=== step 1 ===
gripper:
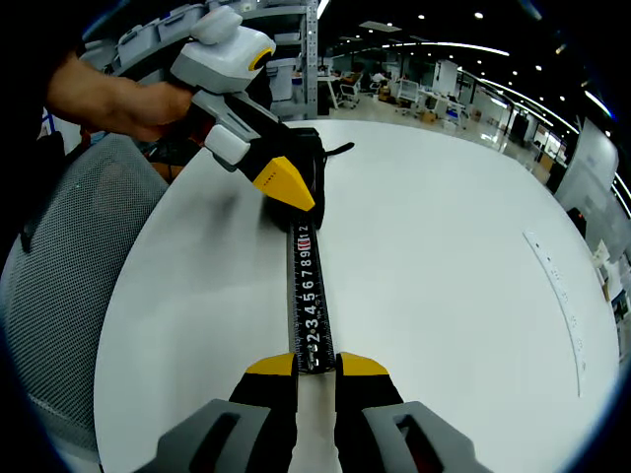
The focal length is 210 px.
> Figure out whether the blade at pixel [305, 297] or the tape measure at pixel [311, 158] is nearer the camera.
the blade
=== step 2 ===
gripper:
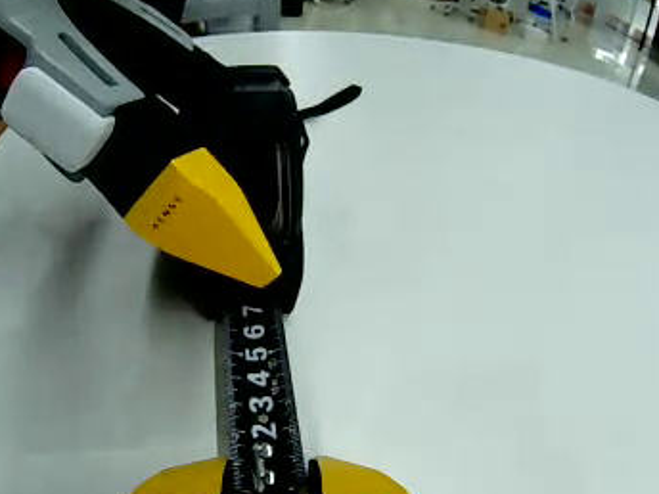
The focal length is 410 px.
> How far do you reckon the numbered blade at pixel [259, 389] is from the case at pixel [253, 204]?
61 millimetres
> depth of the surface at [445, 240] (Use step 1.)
200 millimetres
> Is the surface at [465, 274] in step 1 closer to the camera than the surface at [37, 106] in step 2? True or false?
false
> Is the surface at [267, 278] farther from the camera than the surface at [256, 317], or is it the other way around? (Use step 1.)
the surface at [267, 278]
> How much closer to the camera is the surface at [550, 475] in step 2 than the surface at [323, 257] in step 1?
56 millimetres
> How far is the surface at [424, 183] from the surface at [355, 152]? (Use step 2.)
50 millimetres
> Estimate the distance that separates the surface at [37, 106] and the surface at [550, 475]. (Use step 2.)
219 millimetres
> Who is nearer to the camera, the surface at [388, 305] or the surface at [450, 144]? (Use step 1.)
the surface at [388, 305]
